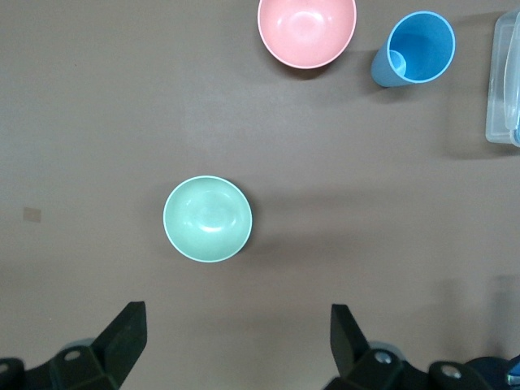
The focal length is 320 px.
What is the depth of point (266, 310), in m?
0.56
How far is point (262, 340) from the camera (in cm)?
56.6
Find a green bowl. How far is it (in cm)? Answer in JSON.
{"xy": [206, 215], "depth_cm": 52.5}
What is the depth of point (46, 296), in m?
0.56
